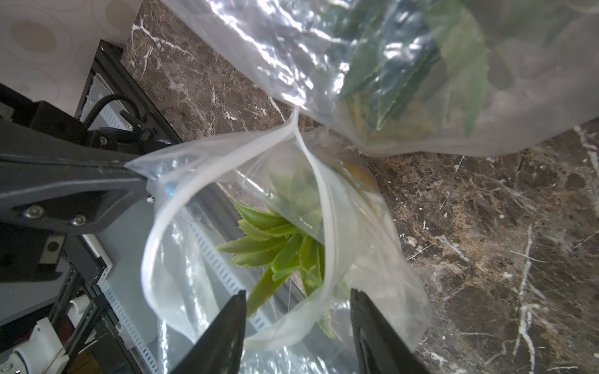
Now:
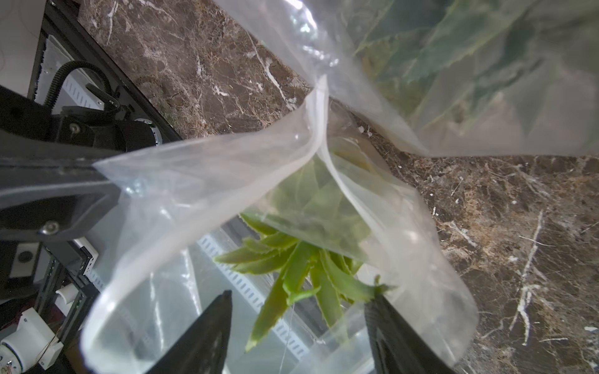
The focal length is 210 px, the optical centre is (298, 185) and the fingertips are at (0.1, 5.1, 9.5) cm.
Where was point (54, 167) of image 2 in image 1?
[96, 166]
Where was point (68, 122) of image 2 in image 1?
[98, 135]
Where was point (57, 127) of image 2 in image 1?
[90, 138]
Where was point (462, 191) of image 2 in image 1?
[450, 205]
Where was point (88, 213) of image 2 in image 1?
[112, 208]
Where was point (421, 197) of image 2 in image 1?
[411, 211]
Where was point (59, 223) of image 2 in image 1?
[86, 217]
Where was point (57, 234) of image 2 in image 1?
[84, 227]
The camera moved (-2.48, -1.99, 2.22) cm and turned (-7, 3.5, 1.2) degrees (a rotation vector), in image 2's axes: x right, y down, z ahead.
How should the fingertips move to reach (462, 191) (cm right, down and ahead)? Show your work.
Match in image 1: (450, 205)
Lens distortion: small
Without the rotation = (450, 205) rotated by (7, -3.5, -1.2) degrees = (431, 176)
Parallax in x = 431 - 462 = -31 px
Pixels from centre = 431 - 298 = 133 px
Depth = (focal length × move right - pixels from centre × move ahead) / parallax = (210 × (-2.48) - 133 × 2.22) / (-31) = (-520.8 - 295.26) / (-31) = -816.06 / (-31) = 26.3 cm
Right of the camera ≈ 20.6 cm
Down from the camera ≈ 0.6 cm
Offset = (right, down, depth) - fingertips = (20.6, 0.6, 26.3) - (0.1, 5.1, 9.5) = (20.5, -4.5, 16.8) cm
Between the fingers? no
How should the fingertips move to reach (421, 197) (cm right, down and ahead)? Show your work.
Match in image 1: (411, 211)
Lens distortion: small
Without the rotation = (411, 211) rotated by (7, -3.5, -1.2) degrees = (394, 183)
Parallax in x = 394 - 421 = -27 px
Pixels from centre = 394 - 298 = 96 px
Depth = (focal length × move right - pixels from centre × move ahead) / parallax = (210 × (-2.48) - 96 × 2.22) / (-27) = (-520.8 - 213.12) / (-27) = -733.92 / (-27) = 27.2 cm
Right of the camera ≈ 16.0 cm
Down from the camera ≈ 1.4 cm
Offset = (right, down, depth) - fingertips = (16.0, 1.4, 27.2) - (0.1, 5.1, 9.5) = (15.9, -3.7, 17.7) cm
Between the fingers? no
